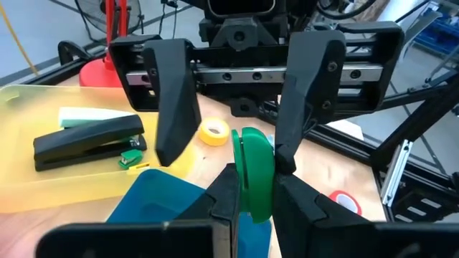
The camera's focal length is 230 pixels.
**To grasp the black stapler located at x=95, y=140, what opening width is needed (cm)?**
5.8 centimeters

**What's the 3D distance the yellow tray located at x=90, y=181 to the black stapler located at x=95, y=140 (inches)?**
About 3.1 inches apart.

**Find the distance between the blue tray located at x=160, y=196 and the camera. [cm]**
33.3 centimeters or so.

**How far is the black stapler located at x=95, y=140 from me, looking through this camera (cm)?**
The black stapler located at x=95, y=140 sits about 34.0 centimeters away.

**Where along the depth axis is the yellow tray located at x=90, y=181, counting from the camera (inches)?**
Its depth is about 11.2 inches.

